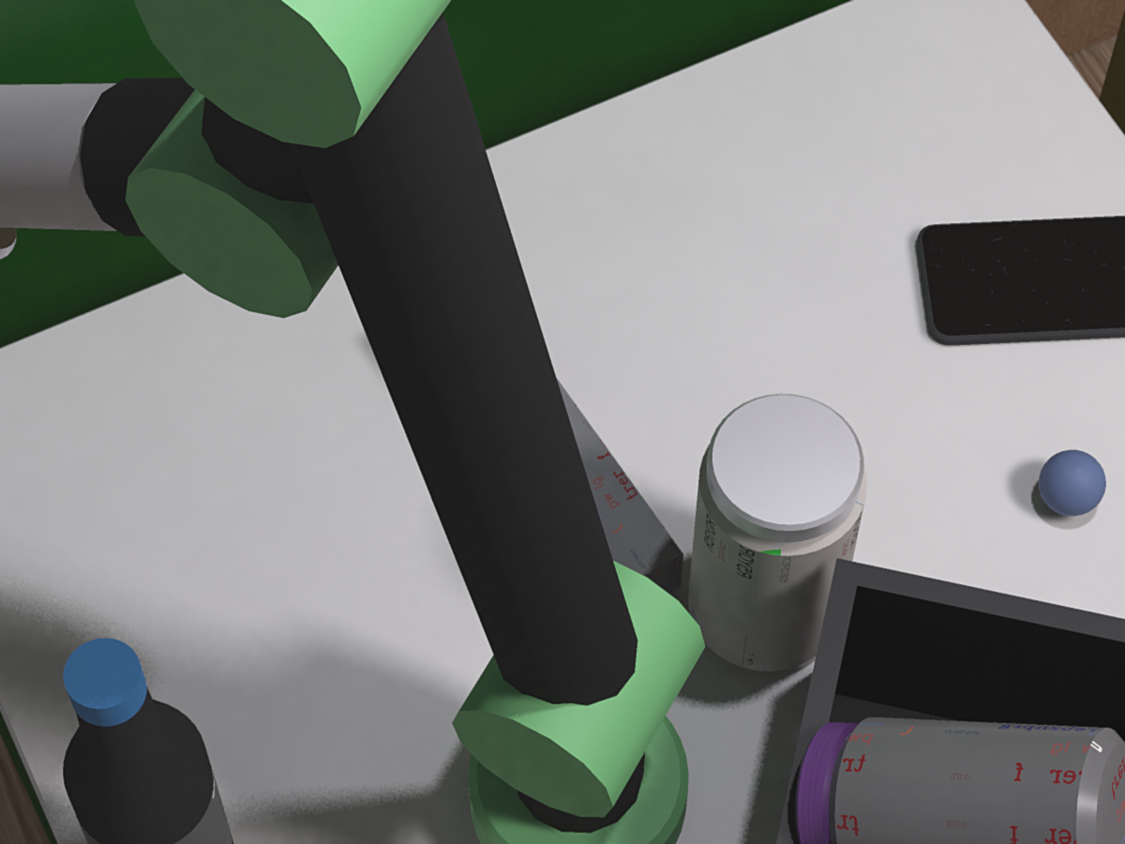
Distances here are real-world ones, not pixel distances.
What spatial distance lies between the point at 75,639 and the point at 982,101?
1.842 feet

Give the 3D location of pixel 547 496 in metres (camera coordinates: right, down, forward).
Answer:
(-0.005, 0.027, 1.001)

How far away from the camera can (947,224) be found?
142.4cm

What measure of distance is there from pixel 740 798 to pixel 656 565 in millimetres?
116

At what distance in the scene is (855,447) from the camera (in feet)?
3.931

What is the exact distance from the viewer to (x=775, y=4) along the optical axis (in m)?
1.661

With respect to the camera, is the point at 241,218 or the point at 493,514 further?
the point at 493,514

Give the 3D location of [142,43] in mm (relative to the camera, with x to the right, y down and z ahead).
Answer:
(-218, -196, 1412)

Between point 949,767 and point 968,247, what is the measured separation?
1.293 ft

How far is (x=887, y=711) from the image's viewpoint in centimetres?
129.4

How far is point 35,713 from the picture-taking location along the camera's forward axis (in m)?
1.297

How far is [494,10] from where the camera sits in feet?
5.025

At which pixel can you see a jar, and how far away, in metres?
[773,528], 1.180 metres

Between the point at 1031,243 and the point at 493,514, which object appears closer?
the point at 493,514

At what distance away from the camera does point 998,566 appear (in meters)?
1.335

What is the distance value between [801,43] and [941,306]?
186 millimetres

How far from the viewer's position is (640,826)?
123.1 cm
